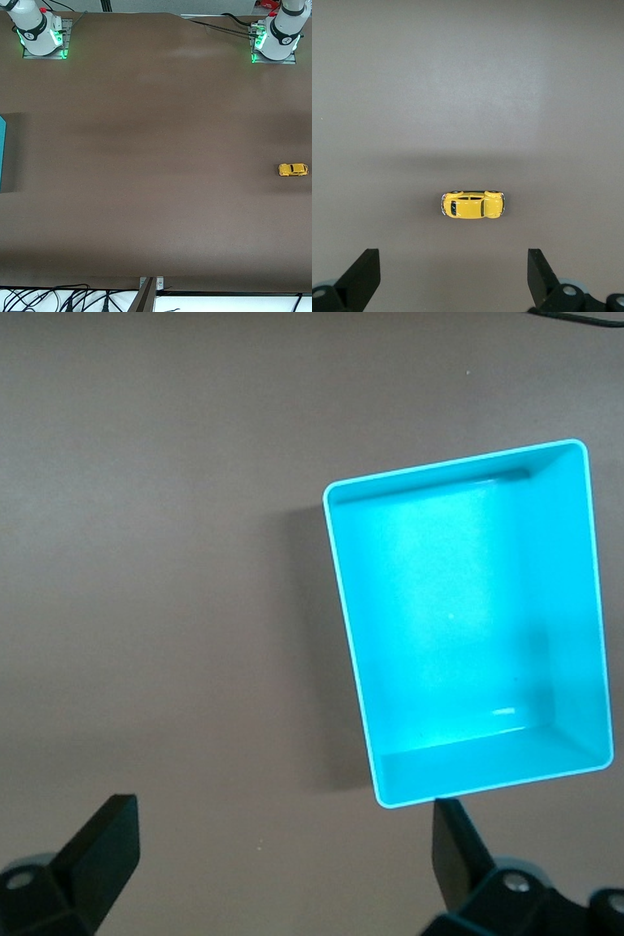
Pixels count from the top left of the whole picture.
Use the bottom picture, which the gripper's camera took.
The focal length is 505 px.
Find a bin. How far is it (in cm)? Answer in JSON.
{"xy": [464, 610], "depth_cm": 57.2}
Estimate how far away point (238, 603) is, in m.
0.568
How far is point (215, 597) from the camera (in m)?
0.566
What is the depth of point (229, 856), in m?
0.616
